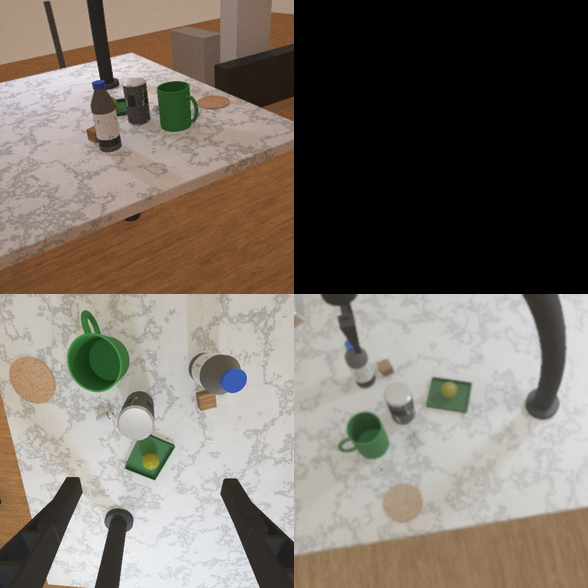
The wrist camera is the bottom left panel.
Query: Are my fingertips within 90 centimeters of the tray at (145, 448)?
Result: Yes.
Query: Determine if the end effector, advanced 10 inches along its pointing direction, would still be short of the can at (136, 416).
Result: No.
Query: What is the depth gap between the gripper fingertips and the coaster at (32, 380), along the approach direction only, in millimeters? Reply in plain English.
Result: The forward offset of the coaster at (32, 380) from the gripper's fingertips along the approach axis is 339 millimeters.
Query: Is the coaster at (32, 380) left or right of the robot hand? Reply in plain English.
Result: With respect to the fingers, the coaster at (32, 380) is located on the left.
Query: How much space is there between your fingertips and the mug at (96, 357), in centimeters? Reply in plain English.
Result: The gap from the gripper tips to the mug at (96, 357) is around 36.1 centimeters.
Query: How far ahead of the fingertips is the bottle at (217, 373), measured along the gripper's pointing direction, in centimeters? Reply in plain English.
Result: Only counting the approach direction, the bottle at (217, 373) is forward of the fingertip plane by 19.4 centimeters.
